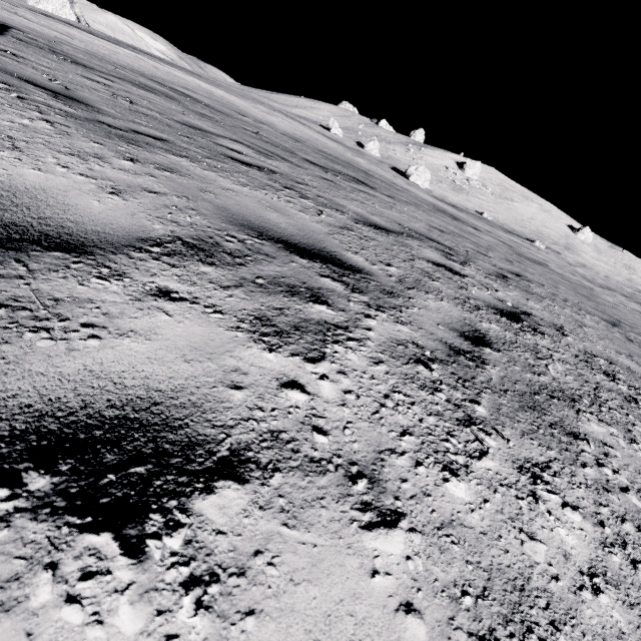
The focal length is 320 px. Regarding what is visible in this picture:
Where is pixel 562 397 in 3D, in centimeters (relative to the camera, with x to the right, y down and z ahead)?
(159, 50, 211)

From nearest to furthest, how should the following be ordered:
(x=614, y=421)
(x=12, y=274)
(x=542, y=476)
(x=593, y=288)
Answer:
(x=12, y=274) < (x=542, y=476) < (x=614, y=421) < (x=593, y=288)

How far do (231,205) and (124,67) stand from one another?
12.0m

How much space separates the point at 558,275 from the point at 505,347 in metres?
15.0

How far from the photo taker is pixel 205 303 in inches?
57.0

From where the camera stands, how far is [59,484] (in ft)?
2.41

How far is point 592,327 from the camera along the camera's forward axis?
16.6 feet

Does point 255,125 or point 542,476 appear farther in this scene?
point 255,125

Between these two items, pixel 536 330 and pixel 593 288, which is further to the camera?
pixel 593 288

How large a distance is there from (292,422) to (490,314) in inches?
105

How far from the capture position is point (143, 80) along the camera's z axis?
948cm

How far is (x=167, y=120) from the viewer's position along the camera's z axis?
5.53m

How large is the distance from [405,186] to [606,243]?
242 ft

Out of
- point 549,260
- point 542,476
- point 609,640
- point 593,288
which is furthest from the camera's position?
point 549,260

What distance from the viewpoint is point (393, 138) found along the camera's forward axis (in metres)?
67.6

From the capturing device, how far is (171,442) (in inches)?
35.5

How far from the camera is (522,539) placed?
105 centimetres

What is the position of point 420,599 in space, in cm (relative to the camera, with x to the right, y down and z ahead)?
(25, 70, 81)

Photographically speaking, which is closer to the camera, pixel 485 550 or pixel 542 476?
pixel 485 550

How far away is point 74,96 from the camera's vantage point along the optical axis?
412 centimetres

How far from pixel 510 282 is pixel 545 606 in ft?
17.4

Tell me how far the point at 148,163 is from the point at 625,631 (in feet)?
12.1

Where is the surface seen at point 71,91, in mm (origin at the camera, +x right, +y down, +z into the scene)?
(-3394, -3121, 4371)
